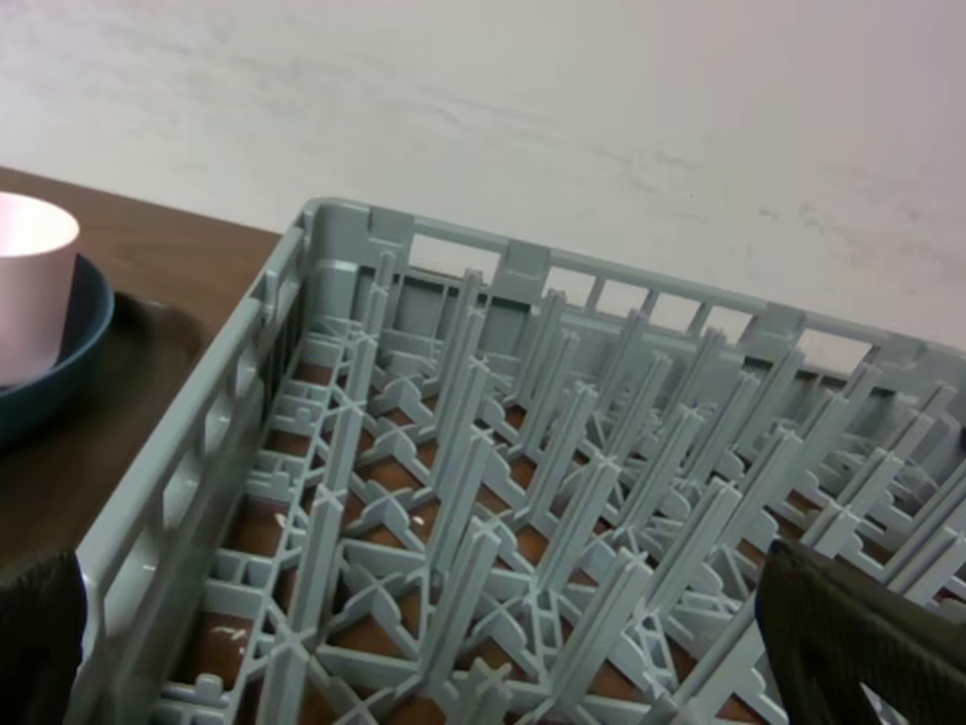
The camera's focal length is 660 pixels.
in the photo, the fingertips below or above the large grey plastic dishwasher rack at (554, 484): Below.
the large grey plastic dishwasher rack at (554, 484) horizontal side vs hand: Right.
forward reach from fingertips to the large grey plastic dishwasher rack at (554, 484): 211 millimeters.
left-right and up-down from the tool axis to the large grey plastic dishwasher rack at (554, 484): Right: 65 millimeters and down: 129 millimeters.
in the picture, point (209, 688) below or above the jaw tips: Below.
